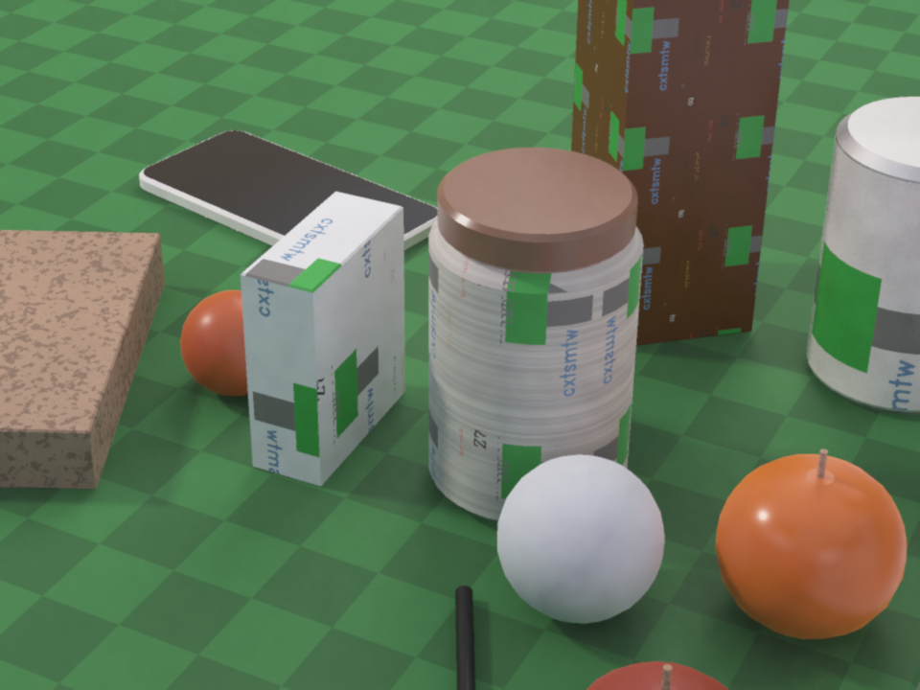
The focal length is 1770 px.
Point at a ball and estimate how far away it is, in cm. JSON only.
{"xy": [580, 539], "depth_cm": 57.3}
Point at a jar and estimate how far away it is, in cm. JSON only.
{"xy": [529, 319], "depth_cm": 59.7}
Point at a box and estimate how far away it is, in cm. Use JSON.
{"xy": [325, 335], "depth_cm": 64.3}
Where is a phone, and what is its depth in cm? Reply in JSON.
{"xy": [266, 187], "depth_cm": 86.3}
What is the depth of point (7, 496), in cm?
66.5
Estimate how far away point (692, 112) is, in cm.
70.4
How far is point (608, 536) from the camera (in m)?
0.574
